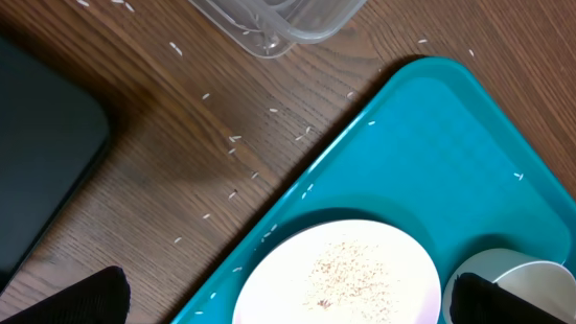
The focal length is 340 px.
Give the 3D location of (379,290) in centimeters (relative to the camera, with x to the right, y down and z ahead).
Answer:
(8.2, 11.4, 30.0)

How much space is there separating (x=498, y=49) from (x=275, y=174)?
0.22 meters

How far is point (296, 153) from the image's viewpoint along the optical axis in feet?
0.89

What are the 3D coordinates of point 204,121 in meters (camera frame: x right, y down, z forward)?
(-0.062, -0.030, 0.253)

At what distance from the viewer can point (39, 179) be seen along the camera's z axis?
9.41 inches

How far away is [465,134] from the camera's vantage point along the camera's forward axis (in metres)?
0.29

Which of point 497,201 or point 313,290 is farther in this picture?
point 497,201

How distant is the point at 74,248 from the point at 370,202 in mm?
238

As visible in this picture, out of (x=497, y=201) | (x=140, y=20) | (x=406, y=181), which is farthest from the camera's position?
(x=497, y=201)

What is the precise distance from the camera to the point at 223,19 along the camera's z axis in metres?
0.24

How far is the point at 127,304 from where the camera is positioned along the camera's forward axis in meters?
0.10

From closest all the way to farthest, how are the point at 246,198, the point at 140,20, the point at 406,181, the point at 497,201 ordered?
the point at 140,20 < the point at 246,198 < the point at 406,181 < the point at 497,201

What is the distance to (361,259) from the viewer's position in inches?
11.42

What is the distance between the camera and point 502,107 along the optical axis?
0.30 metres

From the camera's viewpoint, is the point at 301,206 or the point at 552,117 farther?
the point at 552,117

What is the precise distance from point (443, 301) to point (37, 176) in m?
0.36

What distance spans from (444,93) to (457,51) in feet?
0.12

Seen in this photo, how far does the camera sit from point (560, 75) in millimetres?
301

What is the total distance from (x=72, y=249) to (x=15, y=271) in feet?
0.13

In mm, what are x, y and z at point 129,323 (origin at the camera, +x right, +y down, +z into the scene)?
(-131, 134, 279)

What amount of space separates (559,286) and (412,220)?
0.14 meters

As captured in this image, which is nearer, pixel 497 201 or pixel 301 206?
pixel 301 206

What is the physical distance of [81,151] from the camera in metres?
0.24
